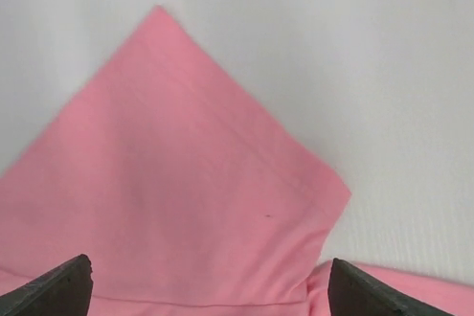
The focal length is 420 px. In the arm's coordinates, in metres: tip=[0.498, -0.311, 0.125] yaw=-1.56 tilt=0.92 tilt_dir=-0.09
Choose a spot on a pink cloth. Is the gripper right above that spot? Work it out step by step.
Pink cloth: at (164, 183)
Going straight down, the gripper lands at: (186, 250)
Offset right in the picture ≈ -0.014 m
Offset up in the picture ≈ 0.040 m
Picture right, in the arm's axes = (cos(yaw), sin(yaw)) = (cos(-1.56), sin(-1.56)) = (0.011, -1.000)
Picture up, in the arm's axes = (-sin(yaw), cos(yaw)) = (1.000, 0.011)
Move = offset right × picture right + offset up × picture up = -0.014 × (0.011, -1.000) + 0.040 × (1.000, 0.011) = (0.040, 0.014) m
Target = tip + move = (0.498, -0.311) + (0.040, 0.014) = (0.538, -0.297) m
Distance to move = √(0.040² + 0.014²) = 0.042 m
Lined up (within 0.02 m)? 0.042 ≥ 0.02, so no
